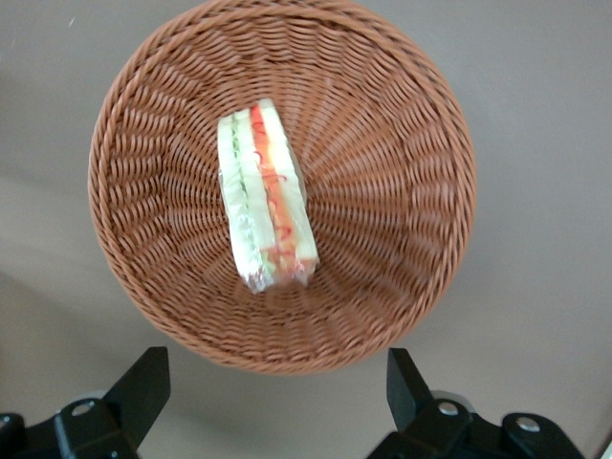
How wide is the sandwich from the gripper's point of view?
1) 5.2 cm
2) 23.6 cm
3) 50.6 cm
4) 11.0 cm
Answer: 1) 5.2 cm
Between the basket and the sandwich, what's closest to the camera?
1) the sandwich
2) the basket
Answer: 1) the sandwich
